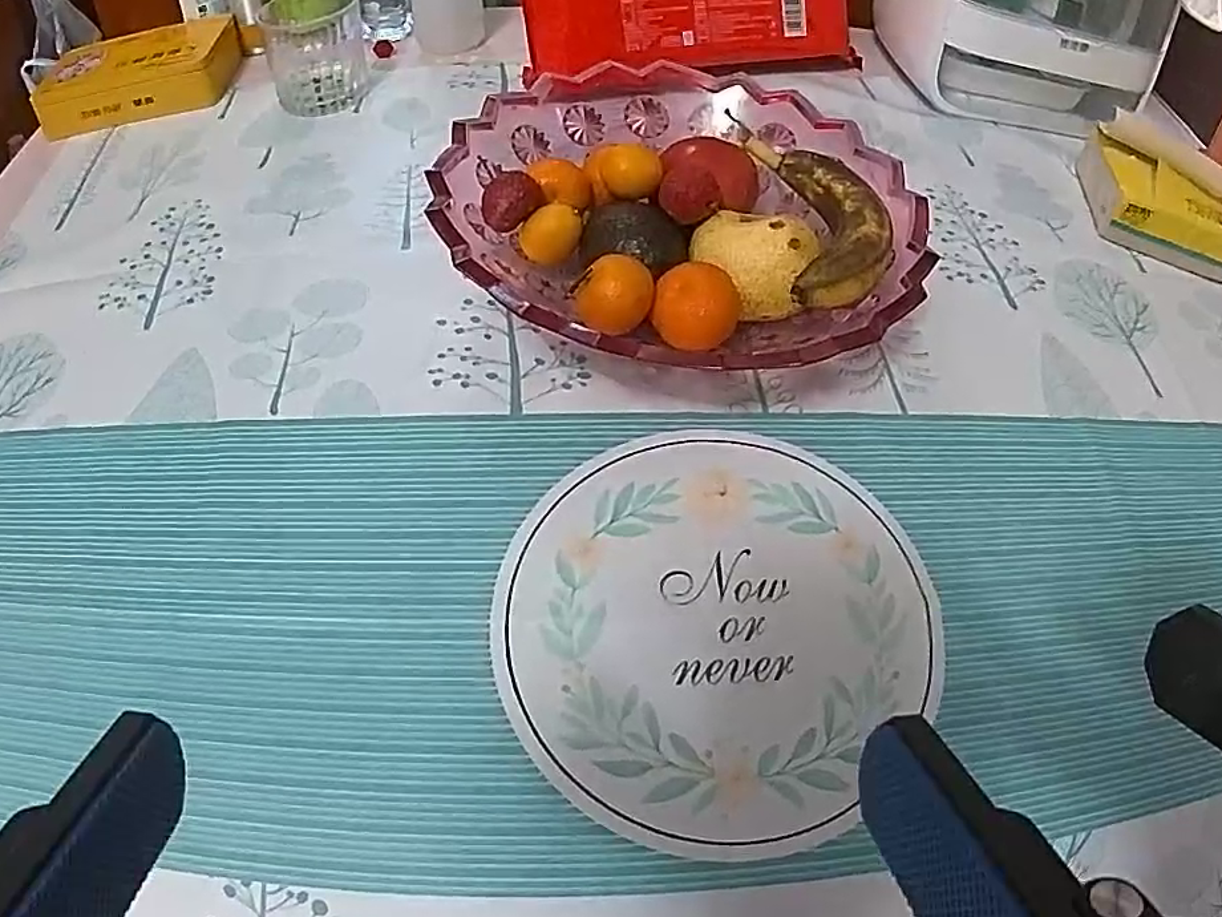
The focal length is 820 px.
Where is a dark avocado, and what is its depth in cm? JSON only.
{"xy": [634, 231], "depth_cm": 40.7}
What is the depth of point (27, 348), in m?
0.464
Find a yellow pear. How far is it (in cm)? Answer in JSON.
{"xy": [753, 255], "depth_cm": 38.7}
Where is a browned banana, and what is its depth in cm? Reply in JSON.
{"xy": [850, 231], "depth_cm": 38.1}
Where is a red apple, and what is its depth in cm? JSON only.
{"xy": [725, 169], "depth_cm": 42.7}
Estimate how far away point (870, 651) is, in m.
0.333
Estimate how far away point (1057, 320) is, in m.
0.443
